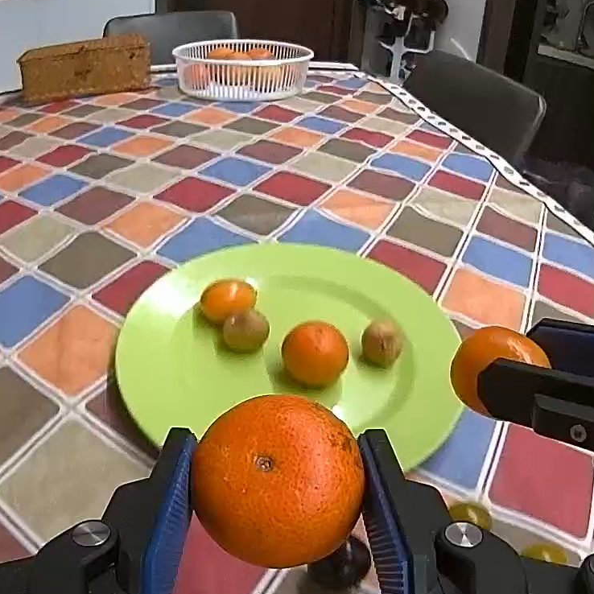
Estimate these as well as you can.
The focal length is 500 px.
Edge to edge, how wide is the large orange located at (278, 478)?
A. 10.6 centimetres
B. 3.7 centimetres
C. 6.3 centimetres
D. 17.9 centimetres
B. 3.7 centimetres
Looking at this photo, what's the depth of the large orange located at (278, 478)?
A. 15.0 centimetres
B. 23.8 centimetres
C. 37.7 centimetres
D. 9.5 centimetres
D. 9.5 centimetres
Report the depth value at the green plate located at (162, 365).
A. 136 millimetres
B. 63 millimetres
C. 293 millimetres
C. 293 millimetres
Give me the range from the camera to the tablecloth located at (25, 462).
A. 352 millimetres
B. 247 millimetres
B. 247 millimetres
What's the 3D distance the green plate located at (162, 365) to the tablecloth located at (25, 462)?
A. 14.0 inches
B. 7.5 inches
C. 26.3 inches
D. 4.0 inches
D. 4.0 inches
